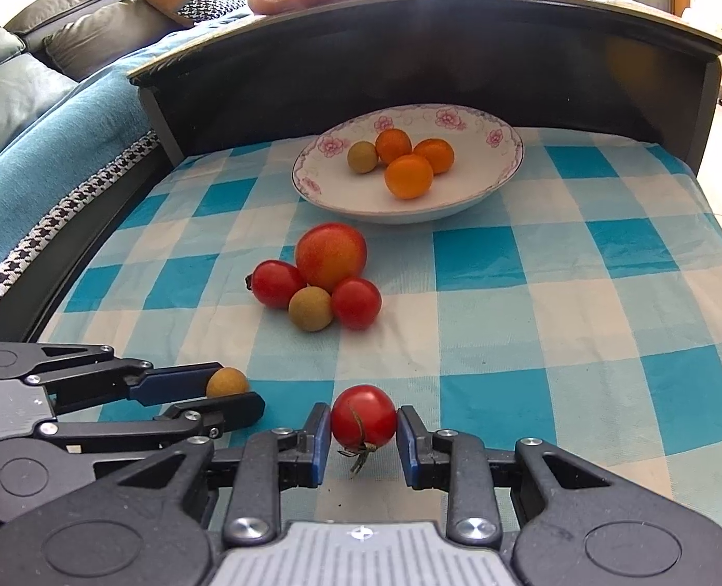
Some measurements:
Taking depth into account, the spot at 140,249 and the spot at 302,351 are 225 mm apart.
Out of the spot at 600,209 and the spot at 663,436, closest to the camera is the spot at 663,436.
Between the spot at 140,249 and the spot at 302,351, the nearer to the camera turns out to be the spot at 302,351.
